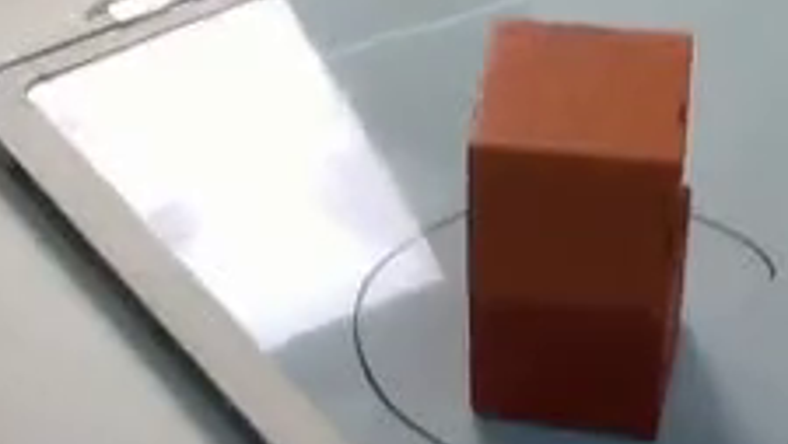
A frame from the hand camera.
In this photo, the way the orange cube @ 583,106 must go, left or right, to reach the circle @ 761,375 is right.
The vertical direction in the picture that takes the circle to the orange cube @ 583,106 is up.
